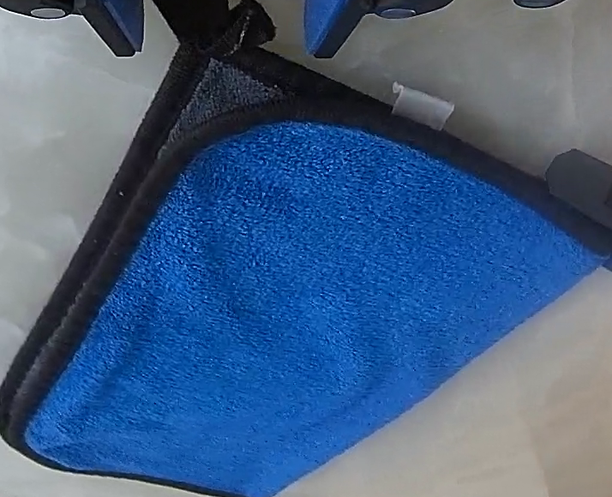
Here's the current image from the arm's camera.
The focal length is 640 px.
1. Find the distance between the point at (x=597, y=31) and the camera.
7.5 inches.
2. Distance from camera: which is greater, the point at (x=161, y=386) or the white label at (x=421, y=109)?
The point at (x=161, y=386).
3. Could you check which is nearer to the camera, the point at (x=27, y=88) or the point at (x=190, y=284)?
The point at (x=27, y=88).
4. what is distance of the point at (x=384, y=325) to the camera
10.5 inches.
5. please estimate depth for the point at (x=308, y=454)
14.0 inches.
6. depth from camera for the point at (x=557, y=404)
16.1 inches.
